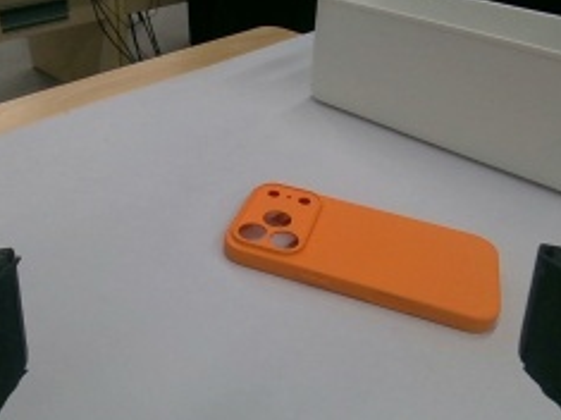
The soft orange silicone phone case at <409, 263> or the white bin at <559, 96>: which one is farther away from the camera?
the white bin
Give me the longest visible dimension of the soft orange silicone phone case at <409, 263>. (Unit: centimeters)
14.8 cm
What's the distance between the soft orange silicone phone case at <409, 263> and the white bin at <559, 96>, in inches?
6.6 in
